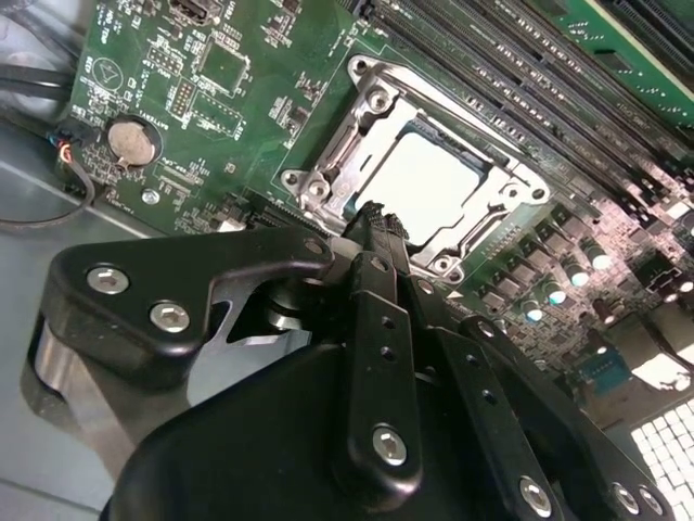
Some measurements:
Is the camera more than 0.3 m away from the coin battery at 129,141? (Y/N)

N.

Is the camera more than 0.08 m away from the silver cpu cover at 374,103? (Y/N)

Y.

Is the camera more than 0.04 m away from the spot at 387,356? (Y/N)

Y.

Is the camera more than 0.074 m away from the spot at 445,192? (Y/N)

Y.

Is the camera more than 0.2 m away from the spot at 471,98? (Y/N)

N.

